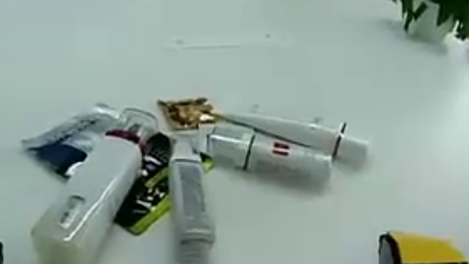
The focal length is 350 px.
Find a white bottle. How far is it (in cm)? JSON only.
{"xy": [241, 147], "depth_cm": 33.3}
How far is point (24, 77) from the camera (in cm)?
46.4
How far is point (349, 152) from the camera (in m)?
0.354
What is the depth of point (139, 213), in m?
0.276
